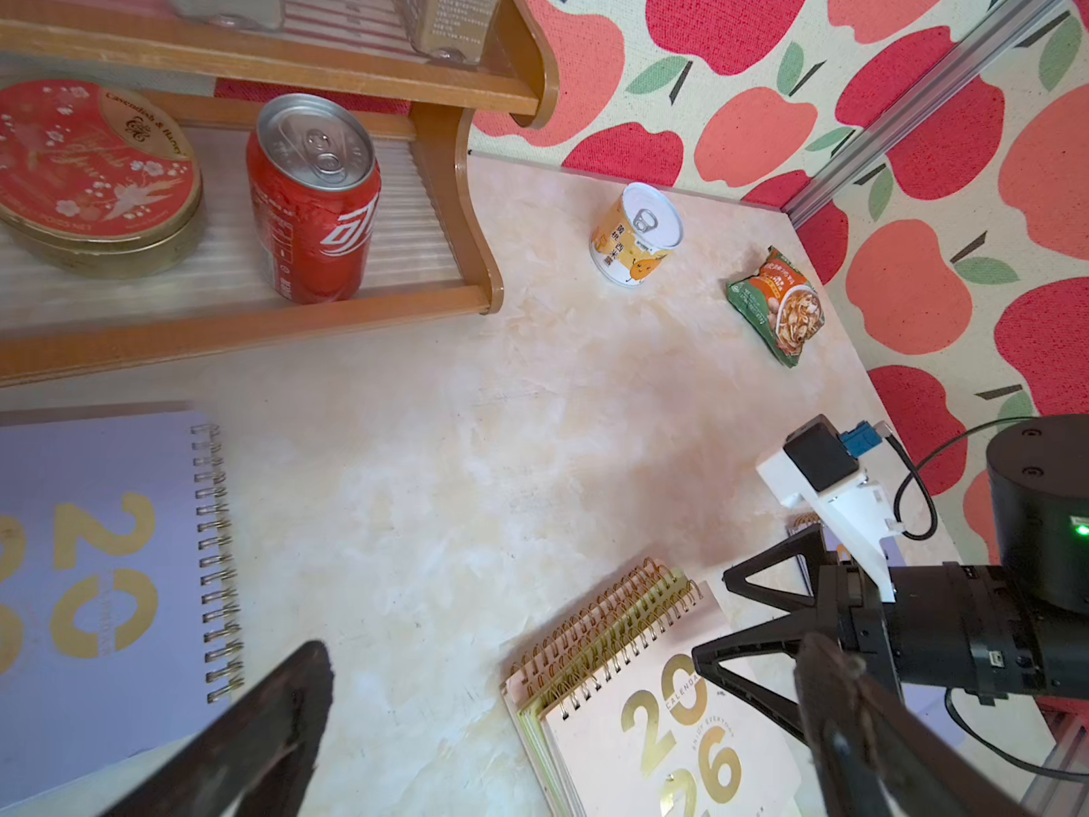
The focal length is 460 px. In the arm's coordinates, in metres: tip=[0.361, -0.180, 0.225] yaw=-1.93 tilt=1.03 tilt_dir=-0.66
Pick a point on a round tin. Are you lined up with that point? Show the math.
Round tin: at (71, 157)
Where the gripper would land if lowered straight down: (392, 660)
Error right in the picture ≈ -0.210 m
Error up in the picture ≈ 0.223 m
Picture right, in the arm's axes = (cos(yaw), sin(yaw)) = (cos(-1.93), sin(-1.93)) = (-0.352, -0.936)
Picture up, in the arm's axes = (-sin(yaw), cos(yaw)) = (0.936, -0.352)
Move = error right · picture right + error up · picture up = -0.210 · (-0.352, -0.936) + 0.223 · (0.936, -0.352) = (0.283, 0.118) m
Goal = tip + move = (0.361, -0.180) + (0.283, 0.118) = (0.644, -0.062) m
Length of the move = √(0.283² + 0.118²) = 0.307 m
Lined up (within 0.02 m)? 0.307 ≥ 0.02, so no
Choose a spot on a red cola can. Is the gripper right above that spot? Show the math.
Red cola can: at (312, 163)
Where the gripper would land if lowered straight down: (392, 660)
Error right in the picture ≈ -0.090 m
Error up in the picture ≈ 0.205 m
Picture right, in the arm's axes = (cos(yaw), sin(yaw)) = (cos(-1.93), sin(-1.93)) = (-0.352, -0.936)
Picture up, in the arm's axes = (-sin(yaw), cos(yaw)) = (0.936, -0.352)
Move = error right · picture right + error up · picture up = -0.090 · (-0.352, -0.936) + 0.205 · (0.936, -0.352) = (0.224, 0.012) m
Goal = tip + move = (0.361, -0.180) + (0.224, 0.012) = (0.585, -0.168) m
Length of the move = √(0.224² + 0.012²) = 0.224 m
Lined up (within 0.02 m)? 0.224 ≥ 0.02, so no
